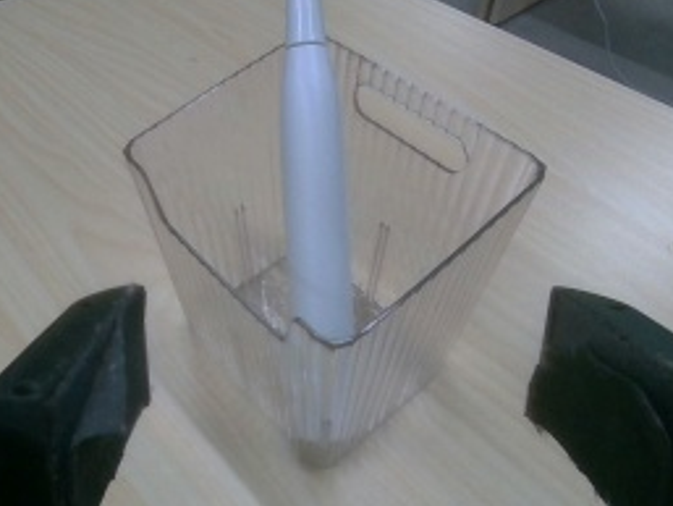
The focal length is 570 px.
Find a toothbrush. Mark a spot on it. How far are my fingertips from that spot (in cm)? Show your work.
Where the fingertips would meet: pixel (334, 313), depth ≈ 11.2 cm
Toothbrush: pixel (315, 213), depth ≈ 20.8 cm
Forward = object depth - fingertip depth = 20.8 - 11.2 = 9.6 cm
Right of the fingertips ≈ 0.1 cm
Down from the fingertips ≈ -3.1 cm
Total distance = sqrt(forward^2 + right^2 + down^2) = sqrt(9.6^2 + 0.1^2 + (-3.1)^2) = 10.1 cm
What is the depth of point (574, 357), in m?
0.089
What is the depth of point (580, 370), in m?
0.087
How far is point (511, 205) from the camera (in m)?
0.165
